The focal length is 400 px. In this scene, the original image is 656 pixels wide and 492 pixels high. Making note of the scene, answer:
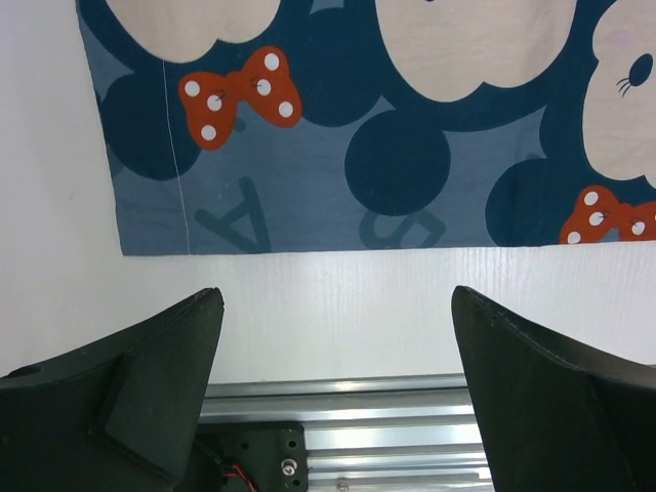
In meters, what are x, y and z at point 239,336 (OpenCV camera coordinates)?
(-0.074, 0.071, 0.317)

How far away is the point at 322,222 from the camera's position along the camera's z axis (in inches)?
11.36

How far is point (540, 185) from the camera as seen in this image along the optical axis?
28.0cm

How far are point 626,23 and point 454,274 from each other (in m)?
0.19

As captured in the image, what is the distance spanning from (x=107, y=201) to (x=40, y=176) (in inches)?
1.91

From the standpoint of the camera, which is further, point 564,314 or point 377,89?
point 564,314

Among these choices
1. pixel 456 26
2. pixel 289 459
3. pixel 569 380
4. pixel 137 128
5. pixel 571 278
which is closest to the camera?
pixel 569 380

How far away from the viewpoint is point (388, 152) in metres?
0.27

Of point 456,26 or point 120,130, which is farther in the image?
point 120,130

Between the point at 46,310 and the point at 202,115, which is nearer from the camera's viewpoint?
the point at 202,115

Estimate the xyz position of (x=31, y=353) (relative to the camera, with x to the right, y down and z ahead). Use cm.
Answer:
(-24.5, 8.6, 32.0)

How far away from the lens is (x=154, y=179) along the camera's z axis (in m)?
0.28

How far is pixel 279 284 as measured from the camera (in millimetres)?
304

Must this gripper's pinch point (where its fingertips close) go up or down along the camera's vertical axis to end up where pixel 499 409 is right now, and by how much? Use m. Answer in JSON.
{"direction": "down", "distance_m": 0.024}

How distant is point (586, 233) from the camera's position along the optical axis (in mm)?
289

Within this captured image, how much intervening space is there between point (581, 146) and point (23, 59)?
1.240 feet

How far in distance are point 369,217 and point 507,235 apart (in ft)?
0.34

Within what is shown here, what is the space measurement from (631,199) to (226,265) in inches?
11.71

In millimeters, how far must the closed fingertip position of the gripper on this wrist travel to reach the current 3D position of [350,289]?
156

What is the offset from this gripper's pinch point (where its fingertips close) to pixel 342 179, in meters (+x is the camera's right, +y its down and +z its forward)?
(0.006, -0.066, 0.130)

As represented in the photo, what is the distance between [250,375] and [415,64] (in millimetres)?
264

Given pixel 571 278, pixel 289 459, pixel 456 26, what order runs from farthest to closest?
pixel 289 459 → pixel 571 278 → pixel 456 26

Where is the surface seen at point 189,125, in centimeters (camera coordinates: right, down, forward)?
(-9.7, -8.2, 26.9)

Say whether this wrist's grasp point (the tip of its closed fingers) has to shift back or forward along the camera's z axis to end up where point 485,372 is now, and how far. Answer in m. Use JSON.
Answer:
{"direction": "back", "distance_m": 0.034}

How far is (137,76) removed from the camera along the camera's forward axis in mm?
261

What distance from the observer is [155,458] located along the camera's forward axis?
9.6 centimetres

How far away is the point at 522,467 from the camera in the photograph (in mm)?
93
